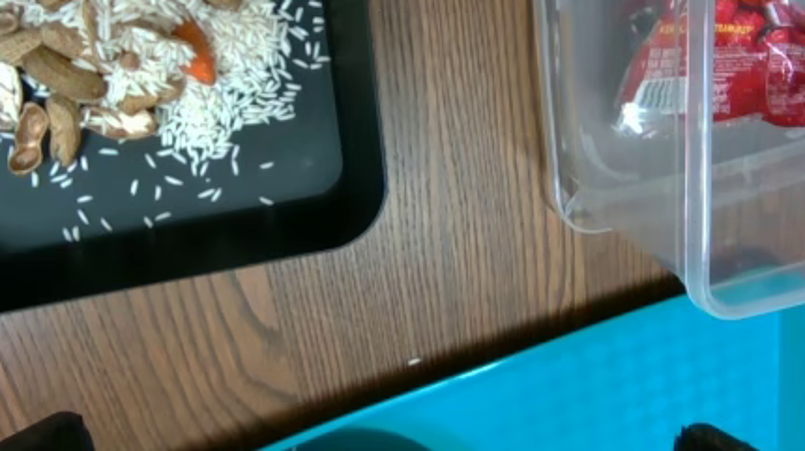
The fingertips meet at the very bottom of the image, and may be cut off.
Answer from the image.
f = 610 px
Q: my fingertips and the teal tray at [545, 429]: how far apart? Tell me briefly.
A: It measures 11.1 in.
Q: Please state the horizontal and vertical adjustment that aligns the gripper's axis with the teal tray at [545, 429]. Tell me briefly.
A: Move the gripper 3.6 in right and 7.2 in down.
